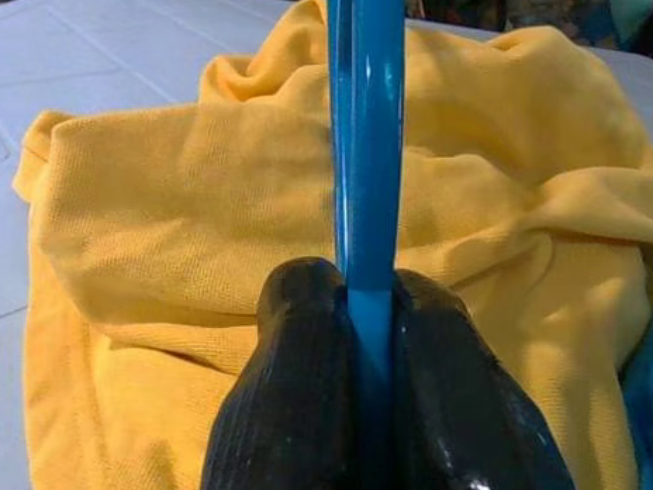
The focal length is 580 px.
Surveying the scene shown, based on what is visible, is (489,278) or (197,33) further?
(197,33)

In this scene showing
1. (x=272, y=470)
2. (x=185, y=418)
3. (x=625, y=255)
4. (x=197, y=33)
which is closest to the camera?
(x=272, y=470)

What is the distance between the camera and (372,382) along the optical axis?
7.6 cm

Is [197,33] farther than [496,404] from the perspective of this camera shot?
Yes

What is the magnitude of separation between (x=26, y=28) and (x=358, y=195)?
51.8 centimetres

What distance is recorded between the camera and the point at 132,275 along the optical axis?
16.4 centimetres

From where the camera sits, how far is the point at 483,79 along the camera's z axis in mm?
185

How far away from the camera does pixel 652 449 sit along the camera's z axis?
0.151m

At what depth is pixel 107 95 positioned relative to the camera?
382mm

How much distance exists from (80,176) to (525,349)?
0.139 metres

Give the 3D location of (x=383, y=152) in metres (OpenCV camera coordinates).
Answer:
(0.008, -0.013, 0.078)

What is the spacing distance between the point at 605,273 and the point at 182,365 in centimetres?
12.7

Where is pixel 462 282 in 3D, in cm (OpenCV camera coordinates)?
(3.8, 1.1, 16.1)

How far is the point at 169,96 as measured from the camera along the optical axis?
394mm

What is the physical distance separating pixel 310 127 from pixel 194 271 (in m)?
0.062

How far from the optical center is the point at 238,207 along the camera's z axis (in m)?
0.176

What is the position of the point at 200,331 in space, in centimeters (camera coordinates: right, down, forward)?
(-3.6, 2.5, 16.3)

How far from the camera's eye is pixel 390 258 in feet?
0.266

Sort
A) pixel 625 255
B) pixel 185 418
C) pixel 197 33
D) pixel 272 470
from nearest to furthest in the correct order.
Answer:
pixel 272 470, pixel 185 418, pixel 625 255, pixel 197 33

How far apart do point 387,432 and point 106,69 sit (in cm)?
42.1

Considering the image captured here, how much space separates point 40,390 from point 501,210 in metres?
0.144

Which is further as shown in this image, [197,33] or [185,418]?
[197,33]

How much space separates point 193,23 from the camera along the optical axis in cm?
58.0
